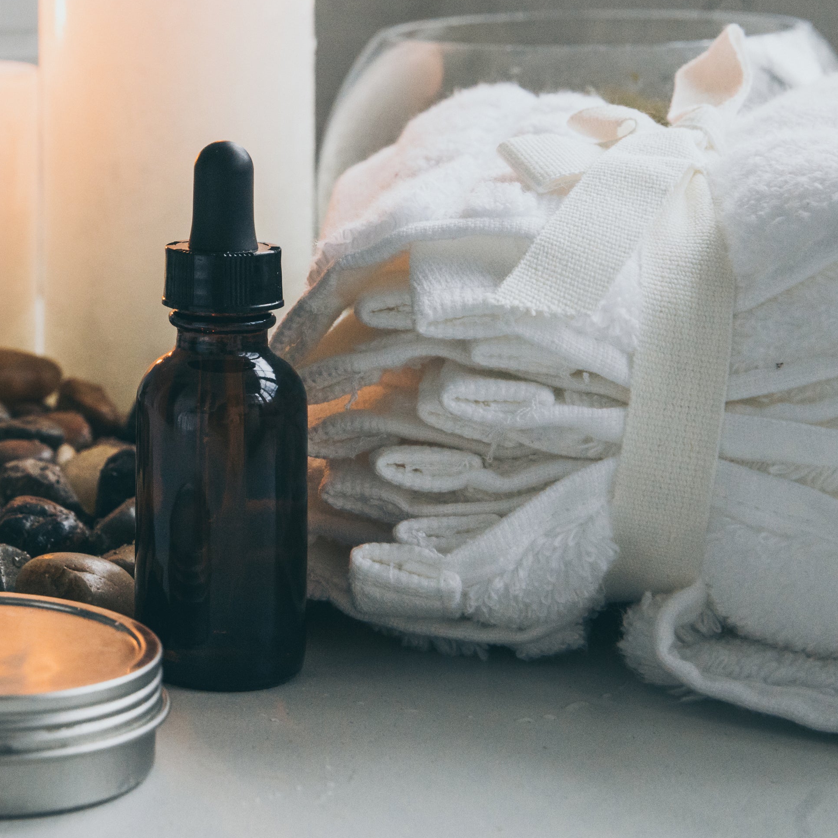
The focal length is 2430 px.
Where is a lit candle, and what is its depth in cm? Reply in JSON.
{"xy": [168, 91], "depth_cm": 64.0}
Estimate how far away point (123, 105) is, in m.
0.64
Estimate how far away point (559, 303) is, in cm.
45.7
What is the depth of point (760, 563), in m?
0.46
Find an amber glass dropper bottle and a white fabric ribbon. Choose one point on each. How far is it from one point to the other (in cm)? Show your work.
Amber glass dropper bottle: at (220, 452), depth ≈ 46.6 cm
White fabric ribbon: at (677, 296), depth ≈ 46.8 cm
Gap in the image plane ≈ 9.3 cm
Depth gap = 46.8 − 46.6 = 0.2 cm
Distance = √(gap in the image plane² + depth gap²) = √(9.3² + 0.2²) = 9.3 cm
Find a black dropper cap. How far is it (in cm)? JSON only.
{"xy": [222, 243], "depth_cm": 45.8}
